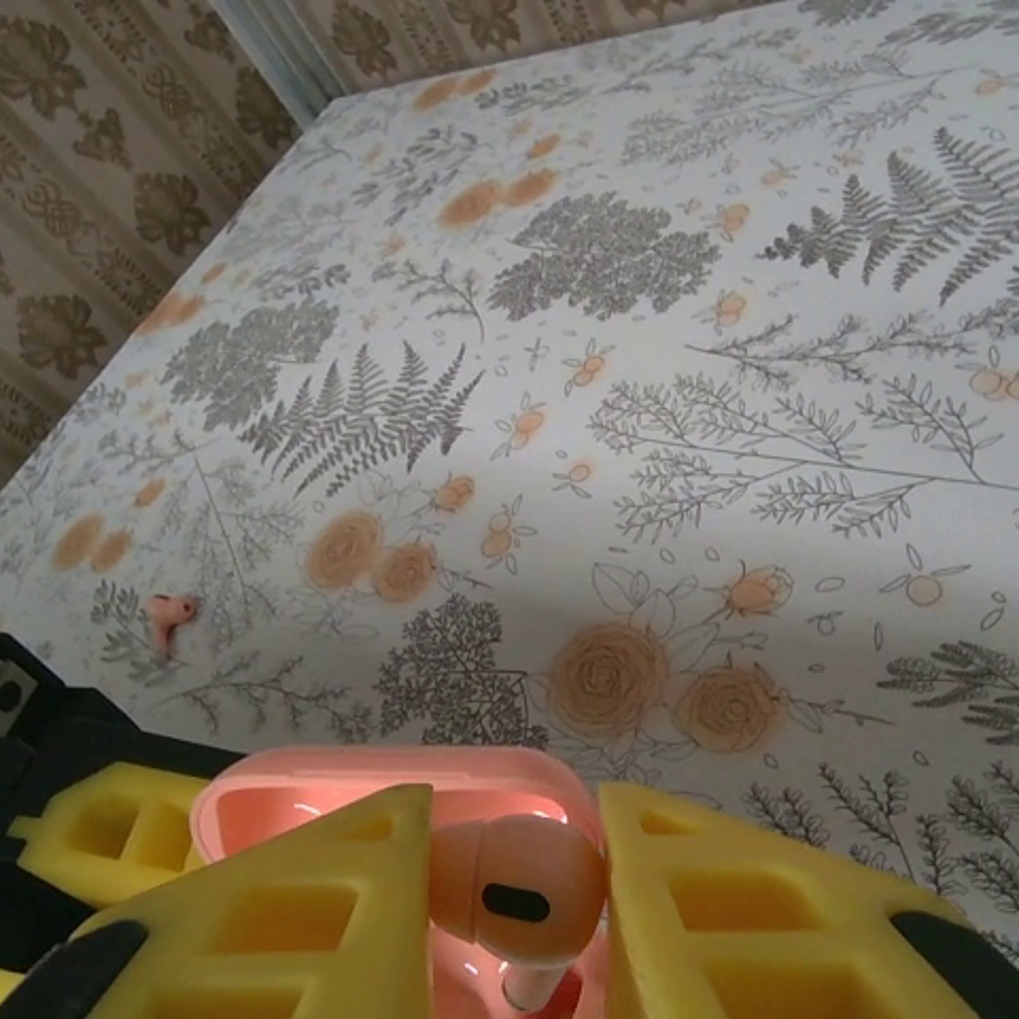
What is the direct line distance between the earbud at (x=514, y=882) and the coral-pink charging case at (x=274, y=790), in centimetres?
It comes to 4.7cm.

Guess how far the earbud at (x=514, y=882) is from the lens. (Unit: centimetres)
Roughly 8.4cm.

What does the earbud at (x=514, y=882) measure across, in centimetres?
Close to 1.8cm.

